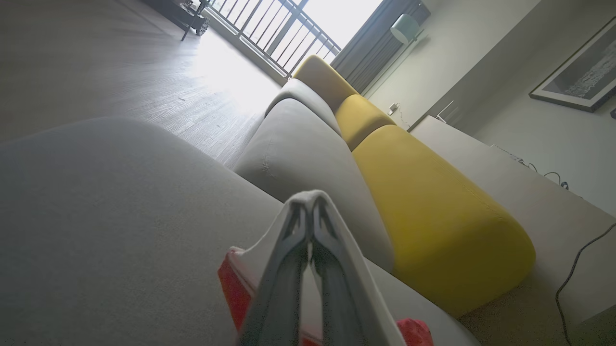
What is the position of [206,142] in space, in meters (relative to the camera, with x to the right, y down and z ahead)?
(-0.493, -0.200, 1.139)

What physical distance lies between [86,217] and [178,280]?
101mm

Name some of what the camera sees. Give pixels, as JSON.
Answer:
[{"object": "white cloth", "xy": [263, 255]}]

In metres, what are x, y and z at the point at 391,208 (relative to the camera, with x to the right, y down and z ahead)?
(0.350, 0.105, 0.996)

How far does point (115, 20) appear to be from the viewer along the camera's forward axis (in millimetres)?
1362

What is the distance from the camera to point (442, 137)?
4.949 feet

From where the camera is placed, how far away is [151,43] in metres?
1.489

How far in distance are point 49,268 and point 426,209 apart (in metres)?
0.925

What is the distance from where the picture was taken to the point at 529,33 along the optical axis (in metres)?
1.580

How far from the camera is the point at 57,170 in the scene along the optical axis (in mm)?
224

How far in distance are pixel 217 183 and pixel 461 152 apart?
1.378m

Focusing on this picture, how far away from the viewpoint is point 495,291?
0.737 m

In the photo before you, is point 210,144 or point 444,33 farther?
point 444,33

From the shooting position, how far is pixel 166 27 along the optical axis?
191.4 centimetres

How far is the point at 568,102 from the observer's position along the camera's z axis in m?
1.198

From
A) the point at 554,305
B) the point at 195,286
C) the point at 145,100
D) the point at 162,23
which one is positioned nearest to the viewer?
the point at 195,286

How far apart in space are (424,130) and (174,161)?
5.777ft

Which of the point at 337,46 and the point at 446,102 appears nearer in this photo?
the point at 446,102
